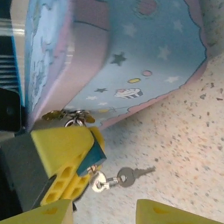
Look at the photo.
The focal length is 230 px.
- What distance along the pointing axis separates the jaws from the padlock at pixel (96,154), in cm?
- Looks like 6.3 cm.
